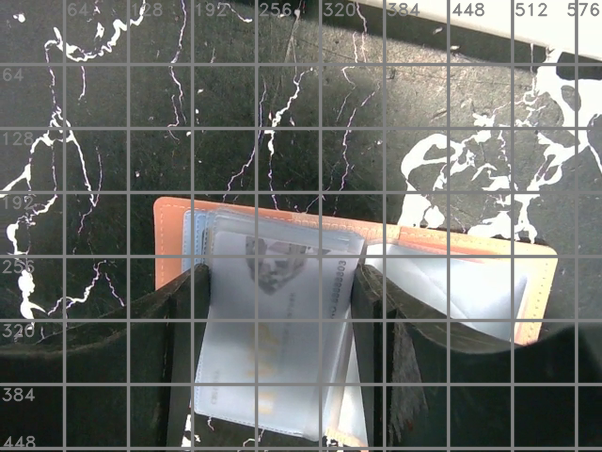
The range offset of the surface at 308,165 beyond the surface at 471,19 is 46 mm.
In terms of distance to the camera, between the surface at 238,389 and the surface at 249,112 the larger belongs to the surface at 238,389.
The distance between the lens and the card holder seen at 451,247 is 144 mm.
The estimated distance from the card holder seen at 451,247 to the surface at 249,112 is 94 mm.
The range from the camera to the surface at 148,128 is 146 mm.
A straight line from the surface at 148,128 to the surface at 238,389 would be 116 mm long.
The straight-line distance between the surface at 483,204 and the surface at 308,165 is 67 mm.
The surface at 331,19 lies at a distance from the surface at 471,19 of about 48 mm.
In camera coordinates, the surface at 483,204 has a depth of 138 mm.
